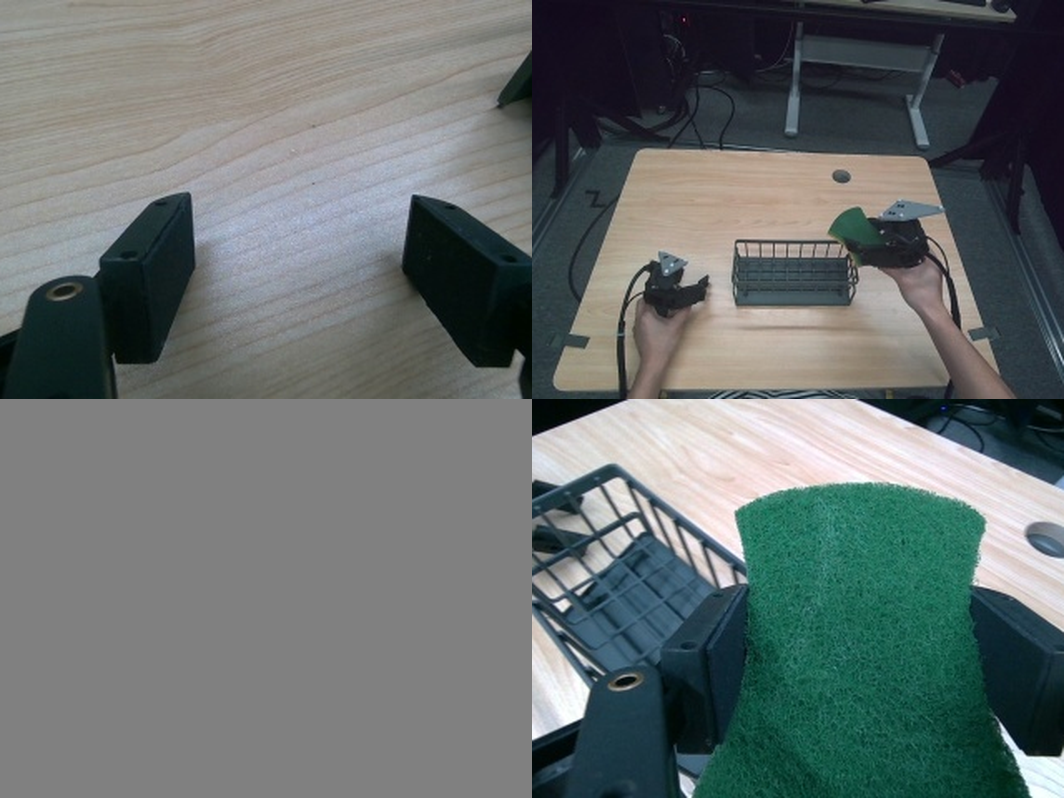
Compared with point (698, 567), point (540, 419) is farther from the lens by 30.7 cm.
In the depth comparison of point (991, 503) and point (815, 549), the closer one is point (815, 549).
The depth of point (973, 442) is 160.5 cm.
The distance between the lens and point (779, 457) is 42.3 cm.
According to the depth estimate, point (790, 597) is 8.9 cm from the camera.
